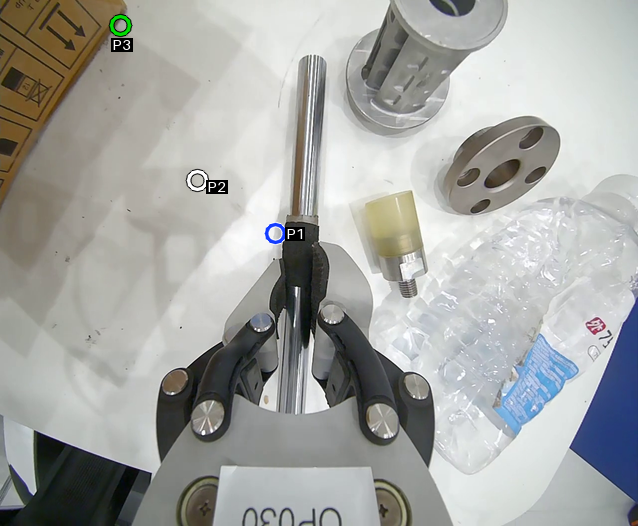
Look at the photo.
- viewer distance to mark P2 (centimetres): 15.6
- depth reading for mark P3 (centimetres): 14.7
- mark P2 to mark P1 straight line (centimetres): 6.2
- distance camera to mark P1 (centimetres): 15.7
